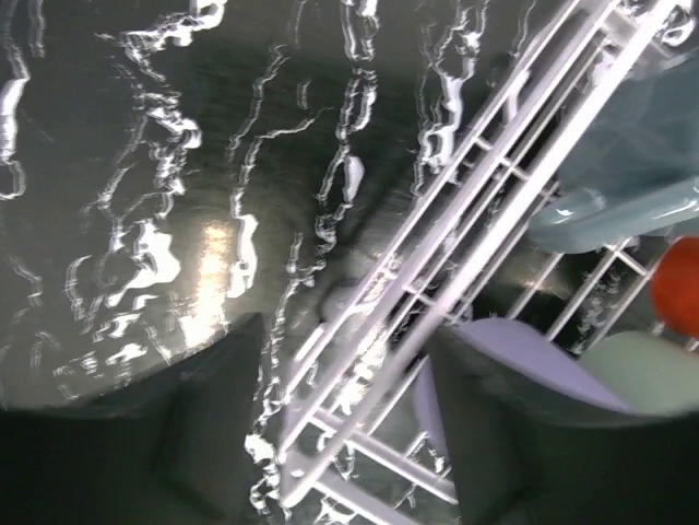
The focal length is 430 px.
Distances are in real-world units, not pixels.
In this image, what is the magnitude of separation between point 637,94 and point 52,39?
29.9cm

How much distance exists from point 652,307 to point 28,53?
0.42m

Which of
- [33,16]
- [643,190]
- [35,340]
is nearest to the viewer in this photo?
[643,190]

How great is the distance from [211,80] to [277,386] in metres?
0.19

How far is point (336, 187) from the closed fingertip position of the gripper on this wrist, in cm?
13.2

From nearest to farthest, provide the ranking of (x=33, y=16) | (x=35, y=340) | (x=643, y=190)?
(x=643, y=190), (x=33, y=16), (x=35, y=340)

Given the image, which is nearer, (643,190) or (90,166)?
(643,190)

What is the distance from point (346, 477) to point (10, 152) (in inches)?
11.47

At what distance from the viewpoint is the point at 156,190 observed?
25.3 cm

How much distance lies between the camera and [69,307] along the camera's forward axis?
25.8 centimetres

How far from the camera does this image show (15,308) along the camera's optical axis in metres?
0.26

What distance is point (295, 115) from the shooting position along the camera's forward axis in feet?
0.83

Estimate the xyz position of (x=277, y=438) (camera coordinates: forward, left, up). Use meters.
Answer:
(0.285, 0.049, -0.115)

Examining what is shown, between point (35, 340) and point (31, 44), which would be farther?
point (35, 340)

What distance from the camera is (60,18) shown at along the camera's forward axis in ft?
0.77

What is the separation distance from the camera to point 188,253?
0.854ft

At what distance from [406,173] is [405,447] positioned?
187 mm

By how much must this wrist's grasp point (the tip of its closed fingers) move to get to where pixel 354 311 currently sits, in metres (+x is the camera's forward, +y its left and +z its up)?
(0.127, -0.004, -0.010)

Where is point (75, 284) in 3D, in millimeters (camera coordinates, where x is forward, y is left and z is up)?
(257, 167, -11)

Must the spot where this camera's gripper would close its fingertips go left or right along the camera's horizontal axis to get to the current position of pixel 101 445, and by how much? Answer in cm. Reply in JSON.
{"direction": "left", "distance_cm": 2.7}

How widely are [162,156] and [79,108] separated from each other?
5.2 cm

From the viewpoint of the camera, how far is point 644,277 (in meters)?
0.29

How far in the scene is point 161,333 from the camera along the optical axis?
26.6cm

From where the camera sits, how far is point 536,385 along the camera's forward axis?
0.09 m

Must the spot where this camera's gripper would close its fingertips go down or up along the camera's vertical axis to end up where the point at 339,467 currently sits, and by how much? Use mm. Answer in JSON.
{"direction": "down", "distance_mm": 120}

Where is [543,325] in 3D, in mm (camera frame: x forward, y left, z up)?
(292, -132, -40)
